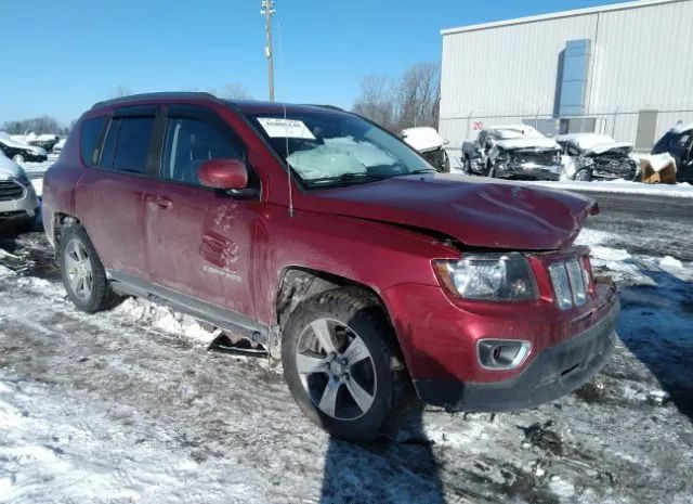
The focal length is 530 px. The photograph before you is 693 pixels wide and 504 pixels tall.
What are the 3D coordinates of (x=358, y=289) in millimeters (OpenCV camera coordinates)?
(64, 194, 2684)

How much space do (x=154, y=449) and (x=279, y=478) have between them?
0.69 meters

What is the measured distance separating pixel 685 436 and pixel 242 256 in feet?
8.62

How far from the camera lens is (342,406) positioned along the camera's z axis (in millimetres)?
2836

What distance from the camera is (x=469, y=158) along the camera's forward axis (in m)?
19.6

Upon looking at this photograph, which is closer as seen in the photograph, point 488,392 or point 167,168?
point 488,392

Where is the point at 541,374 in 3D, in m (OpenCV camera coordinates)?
(0.89, 0.56, 2.38)

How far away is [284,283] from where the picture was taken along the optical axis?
116 inches

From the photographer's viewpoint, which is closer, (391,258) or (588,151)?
(391,258)

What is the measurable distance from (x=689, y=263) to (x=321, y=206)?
559 centimetres

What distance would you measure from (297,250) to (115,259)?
206 cm

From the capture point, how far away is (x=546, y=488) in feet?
7.88

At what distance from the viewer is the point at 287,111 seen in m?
3.67

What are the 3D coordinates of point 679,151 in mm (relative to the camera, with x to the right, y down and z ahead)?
(10373, -3137, 16359)

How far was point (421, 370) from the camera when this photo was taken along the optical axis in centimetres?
242

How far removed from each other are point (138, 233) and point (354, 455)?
2.25 metres

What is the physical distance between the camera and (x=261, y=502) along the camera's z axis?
2.29 meters

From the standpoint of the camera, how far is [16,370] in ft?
11.6

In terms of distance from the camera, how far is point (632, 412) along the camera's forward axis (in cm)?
305

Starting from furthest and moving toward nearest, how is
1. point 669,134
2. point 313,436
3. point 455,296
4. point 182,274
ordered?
1. point 669,134
2. point 182,274
3. point 313,436
4. point 455,296

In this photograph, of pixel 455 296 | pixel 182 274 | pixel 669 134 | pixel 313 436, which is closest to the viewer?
pixel 455 296

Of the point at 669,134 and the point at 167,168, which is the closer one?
the point at 167,168

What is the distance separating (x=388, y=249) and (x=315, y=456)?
3.64ft
